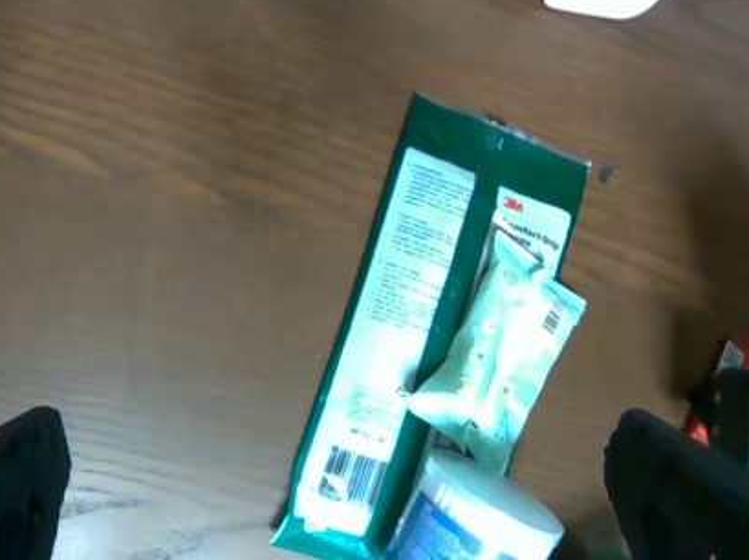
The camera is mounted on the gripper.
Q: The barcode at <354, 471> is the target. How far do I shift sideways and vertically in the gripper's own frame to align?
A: It's 0.6in to the right and 8.5in down.
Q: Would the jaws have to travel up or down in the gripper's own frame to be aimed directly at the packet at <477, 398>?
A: It's down.
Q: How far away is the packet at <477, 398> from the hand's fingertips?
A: I'd put it at 11.0in.
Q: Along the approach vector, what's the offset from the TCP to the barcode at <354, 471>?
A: 7.4in forward.
